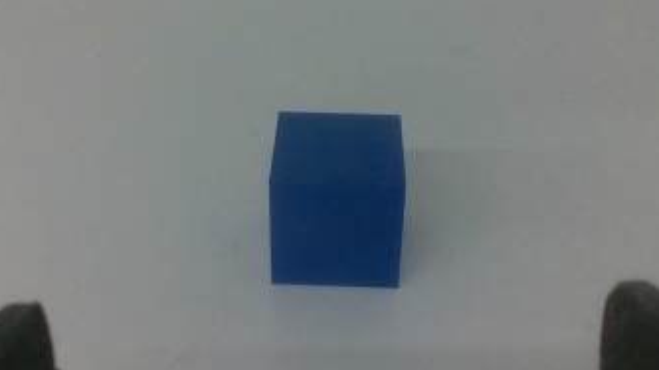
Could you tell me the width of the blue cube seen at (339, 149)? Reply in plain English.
Close to 0.049 meters.
